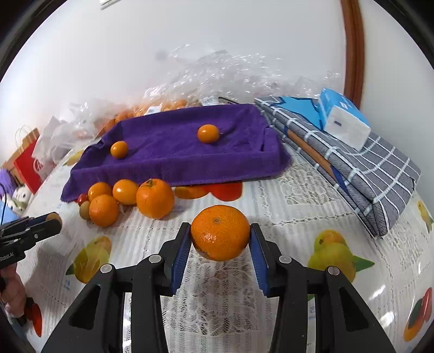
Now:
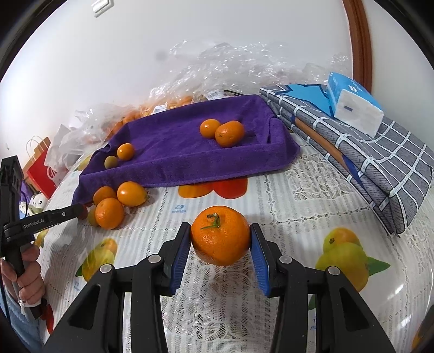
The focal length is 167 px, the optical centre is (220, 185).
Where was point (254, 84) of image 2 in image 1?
[248, 93]
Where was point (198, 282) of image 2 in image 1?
[199, 279]
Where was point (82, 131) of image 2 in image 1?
[74, 125]
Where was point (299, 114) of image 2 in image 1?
[292, 126]
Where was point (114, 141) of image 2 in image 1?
[107, 138]
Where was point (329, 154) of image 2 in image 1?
[318, 164]
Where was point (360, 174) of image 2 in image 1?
[346, 183]
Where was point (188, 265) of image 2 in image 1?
[188, 263]
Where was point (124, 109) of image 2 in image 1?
[117, 106]
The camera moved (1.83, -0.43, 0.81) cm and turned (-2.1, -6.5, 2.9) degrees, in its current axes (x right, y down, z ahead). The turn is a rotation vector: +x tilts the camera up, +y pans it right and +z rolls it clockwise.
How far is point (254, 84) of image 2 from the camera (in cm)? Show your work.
Same point in image 1: (248, 93)
Lens distortion: too large to triangulate
Depth by eye: about 35.7 cm
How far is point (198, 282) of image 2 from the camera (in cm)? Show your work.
Same point in image 1: (199, 279)
Lens distortion: too large to triangulate
Depth by eye: about 11.5 cm
